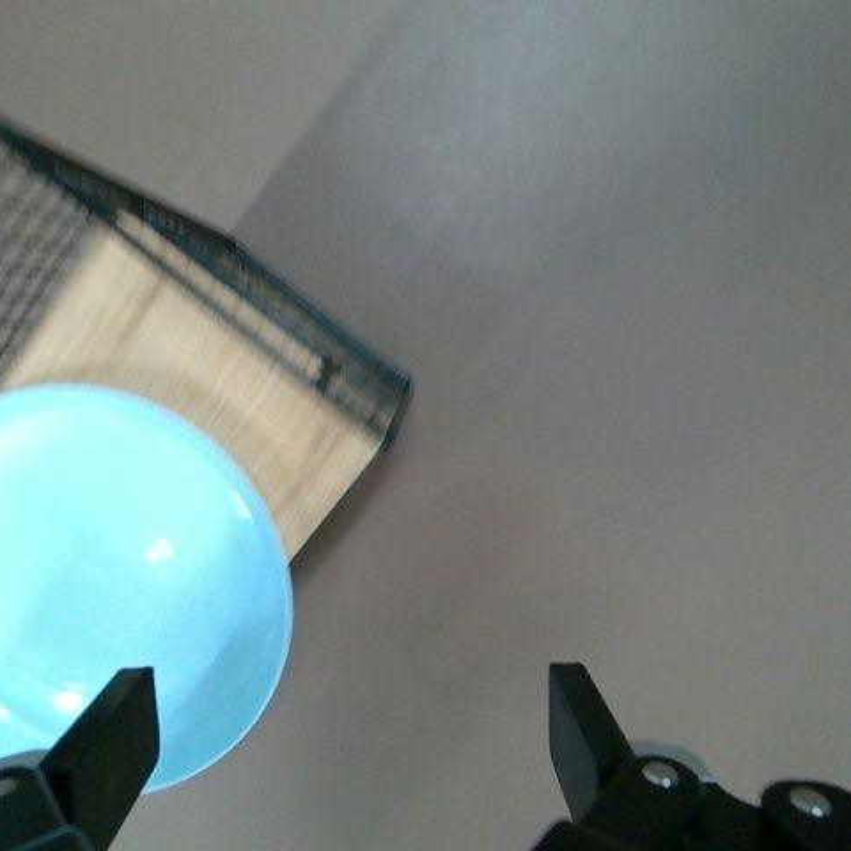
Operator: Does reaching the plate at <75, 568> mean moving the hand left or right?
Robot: Left.
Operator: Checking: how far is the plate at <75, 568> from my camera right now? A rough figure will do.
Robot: About 31cm.
